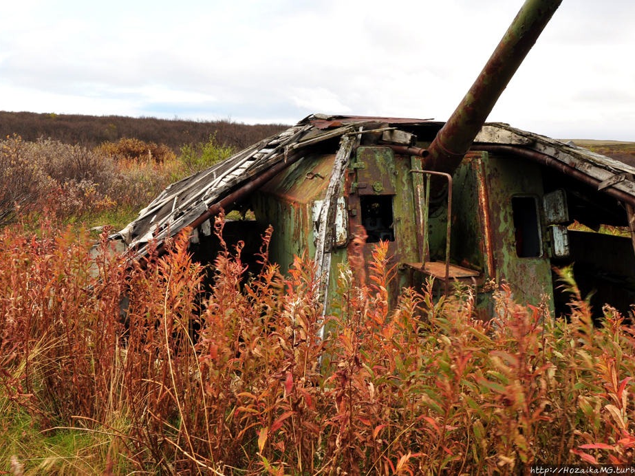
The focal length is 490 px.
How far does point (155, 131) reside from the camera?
34.4 meters

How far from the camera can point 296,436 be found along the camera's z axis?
178cm

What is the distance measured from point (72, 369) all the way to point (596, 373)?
2.38 m

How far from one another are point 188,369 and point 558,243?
3720 mm

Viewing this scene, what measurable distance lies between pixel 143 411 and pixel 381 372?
1.06 m

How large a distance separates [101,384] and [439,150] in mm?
3022

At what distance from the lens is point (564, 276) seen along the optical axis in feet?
4.79

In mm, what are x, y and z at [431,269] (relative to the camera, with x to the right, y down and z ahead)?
(898, 247, 3861)

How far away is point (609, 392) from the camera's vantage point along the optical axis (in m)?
1.50

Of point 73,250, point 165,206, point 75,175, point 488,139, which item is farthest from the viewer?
point 75,175

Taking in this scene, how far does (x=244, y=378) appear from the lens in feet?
6.90

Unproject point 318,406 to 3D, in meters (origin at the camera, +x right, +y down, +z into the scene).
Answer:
(0.00, 0.72, 2.08)

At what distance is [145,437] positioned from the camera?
2118 mm

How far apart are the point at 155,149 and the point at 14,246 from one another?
21.9m

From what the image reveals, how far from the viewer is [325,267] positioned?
3.73 m

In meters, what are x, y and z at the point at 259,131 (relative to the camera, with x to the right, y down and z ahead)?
(-4.79, -8.73, 40.29)

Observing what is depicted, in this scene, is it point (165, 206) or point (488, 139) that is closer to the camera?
point (488, 139)

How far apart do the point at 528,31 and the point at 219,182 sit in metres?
2.97

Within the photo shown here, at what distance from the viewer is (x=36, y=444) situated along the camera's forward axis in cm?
236

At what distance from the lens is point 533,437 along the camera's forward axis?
4.92ft

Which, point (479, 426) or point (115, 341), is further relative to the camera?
point (115, 341)

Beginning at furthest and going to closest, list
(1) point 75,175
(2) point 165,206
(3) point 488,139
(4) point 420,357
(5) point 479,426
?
(1) point 75,175
(2) point 165,206
(3) point 488,139
(4) point 420,357
(5) point 479,426

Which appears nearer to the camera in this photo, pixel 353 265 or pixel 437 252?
pixel 353 265
